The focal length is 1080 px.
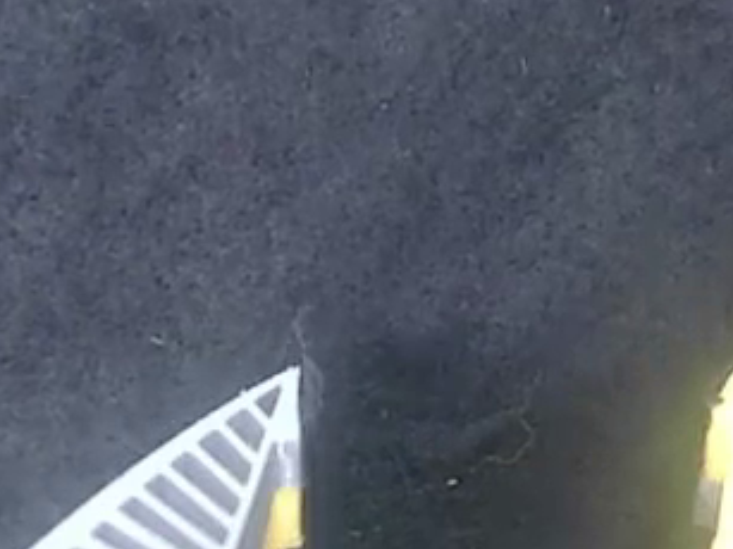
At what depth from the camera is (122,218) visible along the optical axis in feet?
0.43

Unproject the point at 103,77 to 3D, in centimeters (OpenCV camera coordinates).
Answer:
(-3.1, -2.3, 12.9)

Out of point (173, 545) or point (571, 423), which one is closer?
point (173, 545)

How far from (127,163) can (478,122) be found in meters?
0.04

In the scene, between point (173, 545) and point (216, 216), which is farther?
point (216, 216)

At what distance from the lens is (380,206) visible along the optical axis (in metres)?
0.13

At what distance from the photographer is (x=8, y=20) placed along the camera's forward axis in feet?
0.42

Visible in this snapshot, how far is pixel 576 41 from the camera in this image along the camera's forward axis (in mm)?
127

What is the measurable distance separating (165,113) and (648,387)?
0.219 ft

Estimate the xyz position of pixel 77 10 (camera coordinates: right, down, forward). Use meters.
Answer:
(-0.034, -0.031, 0.128)

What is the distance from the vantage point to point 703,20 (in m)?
0.13

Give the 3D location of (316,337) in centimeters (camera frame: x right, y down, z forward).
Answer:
(-0.6, 0.8, 13.1)

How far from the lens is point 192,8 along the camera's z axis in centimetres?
12.8

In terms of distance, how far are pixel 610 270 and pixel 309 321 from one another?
0.04 meters

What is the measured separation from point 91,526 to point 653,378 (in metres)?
0.07

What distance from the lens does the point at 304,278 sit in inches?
5.14

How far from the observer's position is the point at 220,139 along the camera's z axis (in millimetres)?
129

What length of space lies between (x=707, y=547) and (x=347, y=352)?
0.05m

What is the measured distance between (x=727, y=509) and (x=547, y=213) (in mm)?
43

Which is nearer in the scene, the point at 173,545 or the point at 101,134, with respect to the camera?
the point at 173,545

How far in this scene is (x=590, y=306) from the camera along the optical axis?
0.13m
